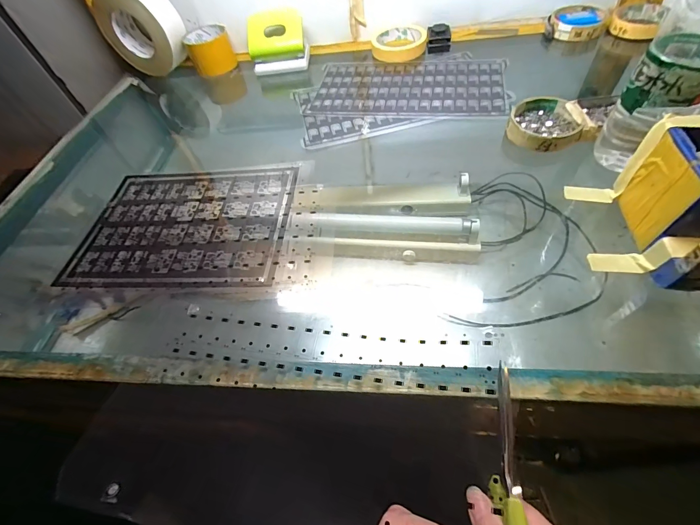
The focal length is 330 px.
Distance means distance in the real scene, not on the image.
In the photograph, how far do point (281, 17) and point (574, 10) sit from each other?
512 millimetres

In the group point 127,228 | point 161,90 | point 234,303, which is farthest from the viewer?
point 161,90

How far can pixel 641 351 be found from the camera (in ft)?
1.377

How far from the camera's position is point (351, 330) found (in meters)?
0.290

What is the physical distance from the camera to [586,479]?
2.654 ft

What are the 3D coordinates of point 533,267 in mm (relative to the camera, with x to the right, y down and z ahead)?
(281, 8, 500)

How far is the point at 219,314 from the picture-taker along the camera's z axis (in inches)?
12.24

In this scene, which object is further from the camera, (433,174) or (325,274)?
(433,174)

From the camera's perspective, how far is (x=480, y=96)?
1.562 feet

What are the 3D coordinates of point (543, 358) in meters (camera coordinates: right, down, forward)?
(0.247, 0.122, 0.416)

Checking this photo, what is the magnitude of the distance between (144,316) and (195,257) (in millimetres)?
263

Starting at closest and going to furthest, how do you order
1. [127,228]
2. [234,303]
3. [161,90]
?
[234,303] → [127,228] → [161,90]

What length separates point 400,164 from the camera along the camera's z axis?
0.650m

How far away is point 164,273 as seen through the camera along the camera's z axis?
349 millimetres

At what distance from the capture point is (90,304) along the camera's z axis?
53.2cm

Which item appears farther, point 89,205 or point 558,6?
point 89,205

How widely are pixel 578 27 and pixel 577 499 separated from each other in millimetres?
1021

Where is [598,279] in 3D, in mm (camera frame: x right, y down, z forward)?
(355, 24, 467)

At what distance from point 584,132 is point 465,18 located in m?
0.378

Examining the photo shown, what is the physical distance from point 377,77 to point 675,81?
0.384 metres

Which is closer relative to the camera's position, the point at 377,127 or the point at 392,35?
the point at 377,127

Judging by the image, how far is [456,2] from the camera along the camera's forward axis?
60.0 cm

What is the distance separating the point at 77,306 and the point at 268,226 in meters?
0.408
